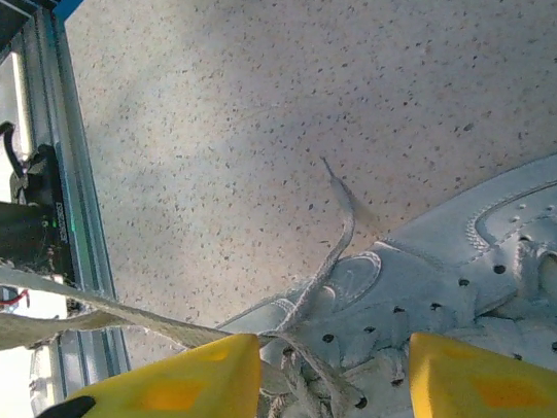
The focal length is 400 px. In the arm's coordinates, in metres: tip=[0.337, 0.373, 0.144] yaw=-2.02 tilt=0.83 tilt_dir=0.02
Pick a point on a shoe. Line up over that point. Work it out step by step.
Shoe: at (530, 269)
Going straight down, the gripper lands at: (393, 340)
Offset right in the picture ≈ 0.044 m
Offset up in the picture ≈ 0.022 m
Picture right, in the arm's axes = (cos(yaw), sin(yaw)) = (cos(-2.02), sin(-2.02)) = (-0.434, -0.901)
Picture up, in the arm's axes = (-sin(yaw), cos(yaw)) = (0.901, -0.434)
Move = offset right · picture right + offset up · picture up = 0.044 · (-0.434, -0.901) + 0.022 · (0.901, -0.434) = (0.001, -0.049) m
Target = tip + move = (0.337, 0.373) + (0.001, -0.049) = (0.338, 0.324) m
Distance to move = √(0.001² + (-0.049)²) = 0.049 m
Lined up before moving (within 0.02 m)? 0.049 ≥ 0.02, so no
